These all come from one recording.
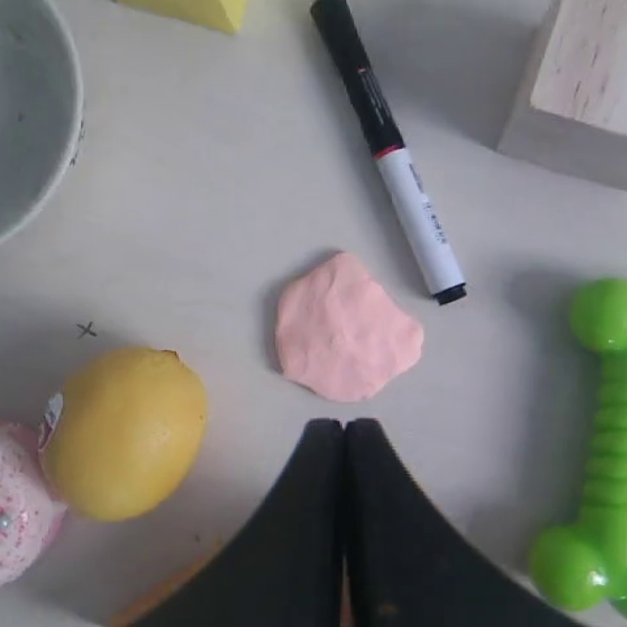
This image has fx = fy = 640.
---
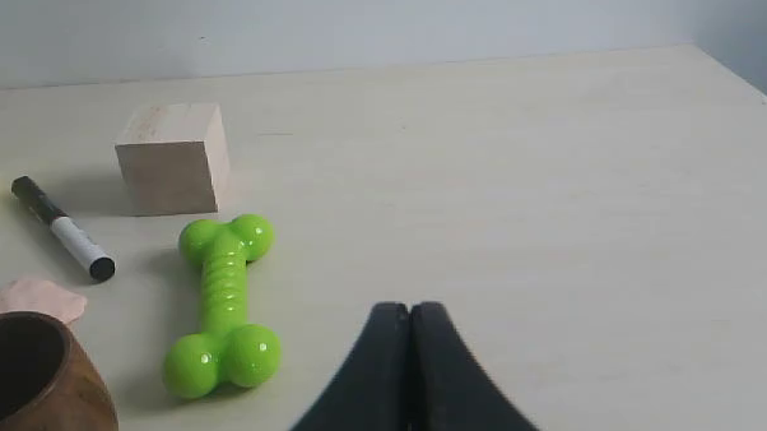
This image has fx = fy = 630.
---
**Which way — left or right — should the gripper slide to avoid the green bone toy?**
right

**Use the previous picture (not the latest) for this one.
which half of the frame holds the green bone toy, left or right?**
right

